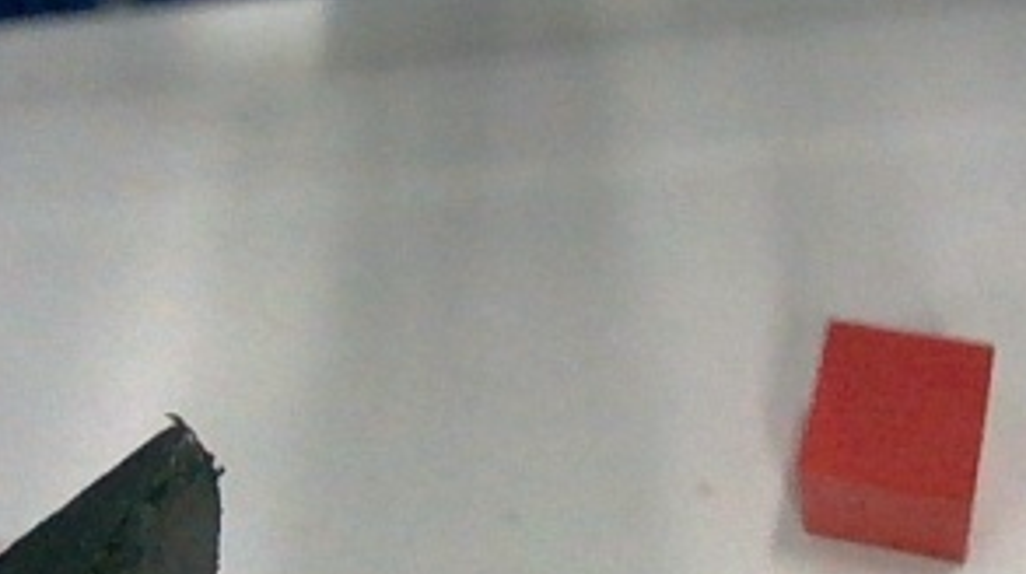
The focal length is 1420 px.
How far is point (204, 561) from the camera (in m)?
0.10
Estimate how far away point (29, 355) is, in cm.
36.4
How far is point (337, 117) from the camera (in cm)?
39.9
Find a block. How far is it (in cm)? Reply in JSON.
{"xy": [894, 439], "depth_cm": 28.2}
